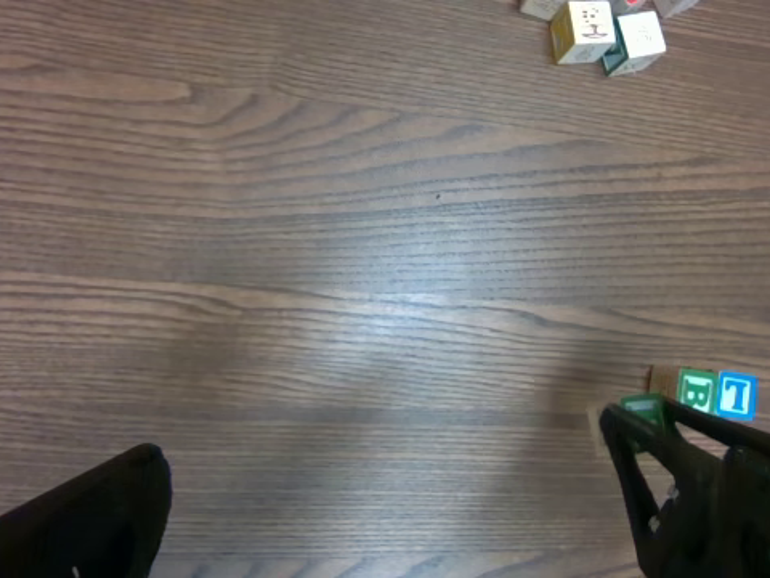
EE-frame delta to the whitish block at <583, 23>:
Right by 9.9 cm, then up by 8.0 cm, then forward by 31.5 cm.
the green block at <697, 382> from gripper fingertips:
30.2 cm.
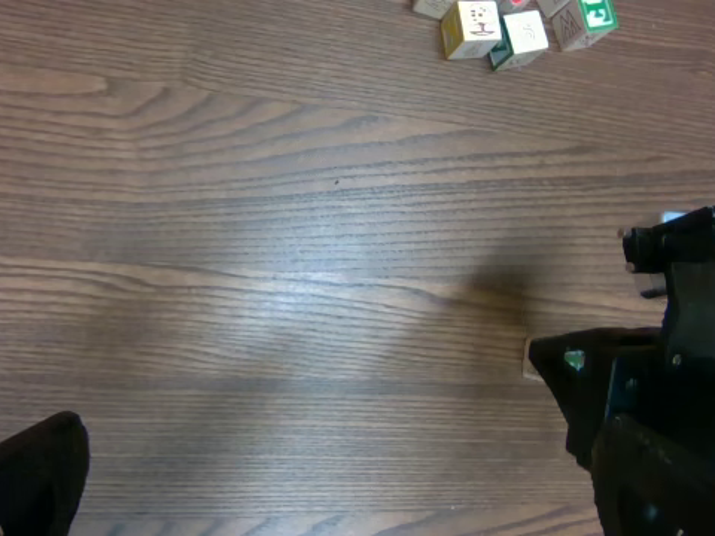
EE-frame delta to the cube at <584, 23>:
Right by 19.1 cm, then up by 8.0 cm, then forward by 33.8 cm.
the whitish block at <471, 30> from gripper fingertips:
33.5 cm.
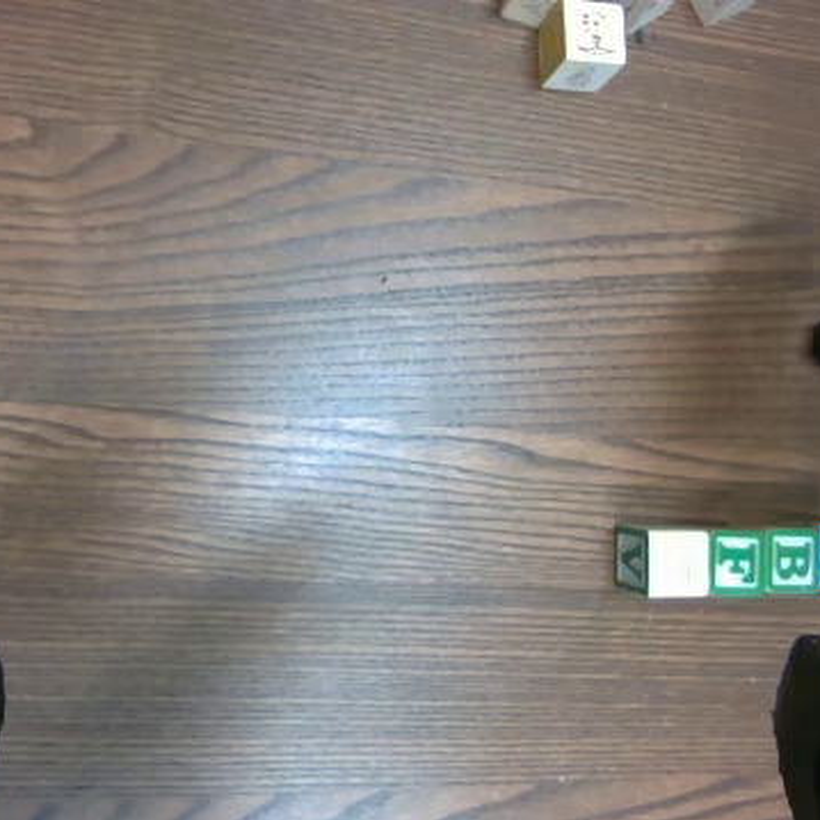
EE-frame delta to the whitish block at <581, 35>:
Right by 9.5 cm, then up by 7.9 cm, then forward by 31.4 cm.
the cube at <661, 556> from gripper fingertips:
27.1 cm.
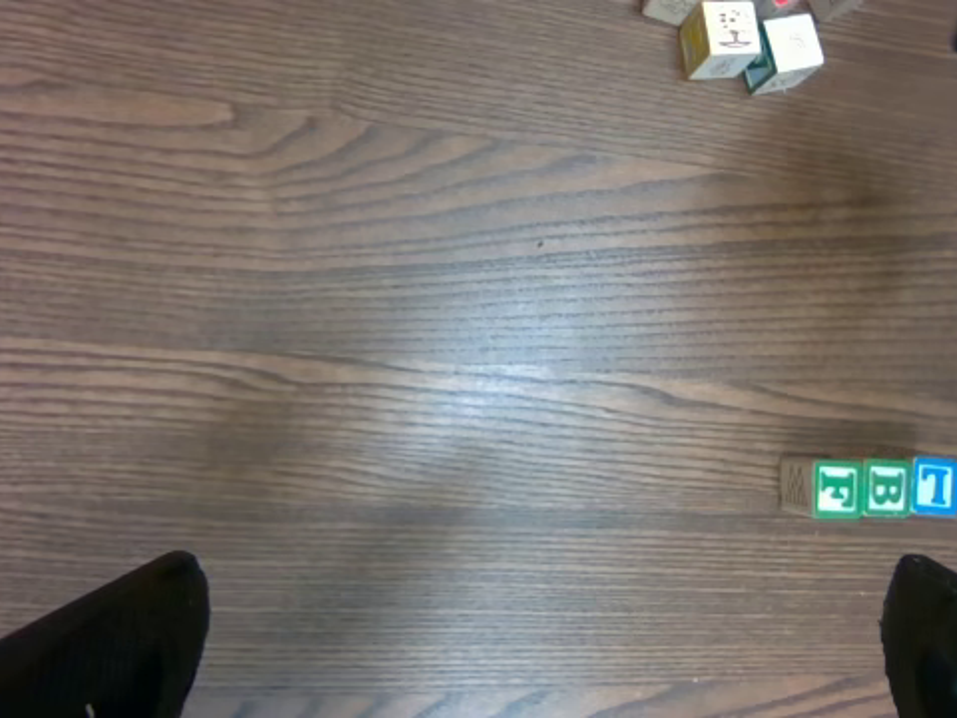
EE-frame delta to the cube at <720, 40>:
Right by 9.9 cm, then up by 7.4 cm, then forward by 31.2 cm.
the green block at <884, 487> from gripper fingertips:
30.6 cm.
